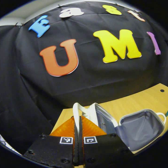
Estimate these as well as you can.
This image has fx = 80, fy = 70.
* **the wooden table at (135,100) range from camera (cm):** 45.2
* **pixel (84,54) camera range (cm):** 48.8
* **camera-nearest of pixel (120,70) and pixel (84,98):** pixel (120,70)
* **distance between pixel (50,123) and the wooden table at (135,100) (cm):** 78.7
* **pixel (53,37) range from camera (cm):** 44.1
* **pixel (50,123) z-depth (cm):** 57.9
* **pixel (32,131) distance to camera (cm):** 41.7
